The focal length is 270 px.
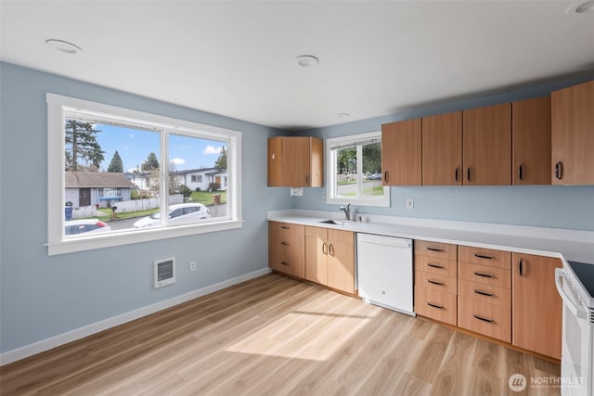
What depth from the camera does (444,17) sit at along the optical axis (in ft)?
4.98

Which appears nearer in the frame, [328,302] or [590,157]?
[590,157]

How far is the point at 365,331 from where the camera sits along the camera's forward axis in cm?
262

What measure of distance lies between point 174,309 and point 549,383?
3.38 metres

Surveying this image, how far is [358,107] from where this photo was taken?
3.23 m

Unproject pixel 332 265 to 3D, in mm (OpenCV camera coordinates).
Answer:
(461, 875, 3504)

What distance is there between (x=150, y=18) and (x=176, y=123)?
67.4 inches

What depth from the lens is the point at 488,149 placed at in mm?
2551

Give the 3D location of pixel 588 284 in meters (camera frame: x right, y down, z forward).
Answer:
(1.55, 0.46, 1.44)

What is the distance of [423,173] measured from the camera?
117 inches

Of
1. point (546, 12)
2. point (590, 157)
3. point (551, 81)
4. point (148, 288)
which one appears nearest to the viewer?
point (546, 12)

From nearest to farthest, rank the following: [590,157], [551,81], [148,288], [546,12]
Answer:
[546,12]
[590,157]
[551,81]
[148,288]

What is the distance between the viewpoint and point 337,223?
3.96 meters

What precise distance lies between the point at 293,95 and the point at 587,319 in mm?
2605

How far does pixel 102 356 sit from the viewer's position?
2.23 meters

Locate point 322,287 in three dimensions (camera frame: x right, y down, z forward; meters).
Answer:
(0.35, 1.23, 3.70)

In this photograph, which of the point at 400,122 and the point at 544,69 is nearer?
the point at 544,69

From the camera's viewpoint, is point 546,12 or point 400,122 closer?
point 546,12

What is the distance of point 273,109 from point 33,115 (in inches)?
86.5

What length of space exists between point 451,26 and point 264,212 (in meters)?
3.25

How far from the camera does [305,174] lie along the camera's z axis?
160 inches

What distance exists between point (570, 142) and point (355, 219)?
7.73ft

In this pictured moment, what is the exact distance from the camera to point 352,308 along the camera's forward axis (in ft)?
10.2
